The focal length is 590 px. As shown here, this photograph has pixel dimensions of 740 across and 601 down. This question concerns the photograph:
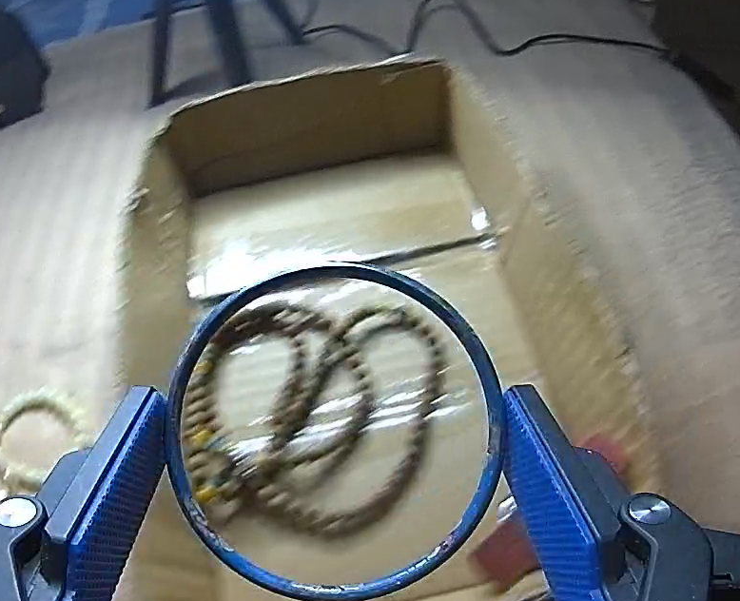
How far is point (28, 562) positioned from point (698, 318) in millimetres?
291

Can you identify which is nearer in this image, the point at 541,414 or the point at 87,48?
the point at 541,414

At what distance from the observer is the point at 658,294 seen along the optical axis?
27.3cm

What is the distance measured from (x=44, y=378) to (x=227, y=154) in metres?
0.162

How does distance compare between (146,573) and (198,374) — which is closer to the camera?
(146,573)

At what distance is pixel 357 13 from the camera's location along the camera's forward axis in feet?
1.451

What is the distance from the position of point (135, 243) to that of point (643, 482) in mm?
225

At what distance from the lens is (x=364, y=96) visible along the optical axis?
306mm

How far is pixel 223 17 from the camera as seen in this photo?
31.5 centimetres

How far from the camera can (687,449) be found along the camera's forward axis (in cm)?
22.8

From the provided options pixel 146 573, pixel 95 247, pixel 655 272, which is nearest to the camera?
pixel 146 573

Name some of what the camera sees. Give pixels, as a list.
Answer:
- blue bangle (334, 590)

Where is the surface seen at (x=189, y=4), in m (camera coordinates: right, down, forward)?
(-0.180, -0.296, 0.515)

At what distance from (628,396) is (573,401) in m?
0.041

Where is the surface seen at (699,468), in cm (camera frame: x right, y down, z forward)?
(14.6, 7.7, 22.3)

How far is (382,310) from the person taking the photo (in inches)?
10.84

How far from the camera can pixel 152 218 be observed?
27.1 centimetres

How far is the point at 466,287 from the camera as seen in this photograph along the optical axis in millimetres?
283
